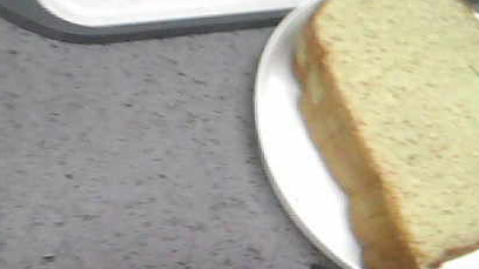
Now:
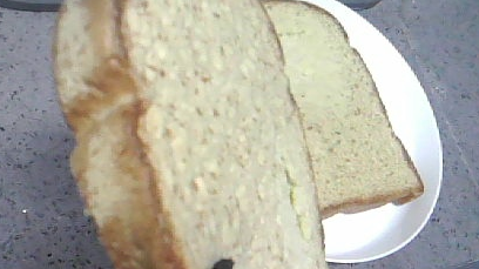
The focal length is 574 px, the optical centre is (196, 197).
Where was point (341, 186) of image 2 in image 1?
[475, 216]
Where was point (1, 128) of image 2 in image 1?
[73, 176]
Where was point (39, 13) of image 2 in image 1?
[106, 45]
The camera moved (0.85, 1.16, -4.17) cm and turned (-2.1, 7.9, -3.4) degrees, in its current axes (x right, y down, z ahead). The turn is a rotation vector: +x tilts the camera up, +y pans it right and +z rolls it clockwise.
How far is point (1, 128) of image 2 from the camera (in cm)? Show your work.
In image 1: (73, 176)
Lens distortion: small
With the camera's turn undone = (73, 176) rotated by (2.1, -7.9, 3.4) degrees = (-11, 144)
Disparity in y = 144 - 128 = 16 px
Pixels from centre = 144 - 197 = -53 px
Depth = (focal length * move down - pixels from centre * move ahead) / disparity = (574 * 1.16 - (-53) * (-4.17)) / 16 = (665.84 - 221.01) / 16 = 444.83 / 16 = 27.8 cm
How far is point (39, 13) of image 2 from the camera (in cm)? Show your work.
In image 1: (106, 45)
Lens distortion: small
With the camera's turn undone = (106, 45) rotated by (2.1, -7.9, 3.4) degrees = (32, 9)
Disparity in x = 32 - 39 = -7 px, too small to triangulate
Estimated depth ≈ 31.5 cm
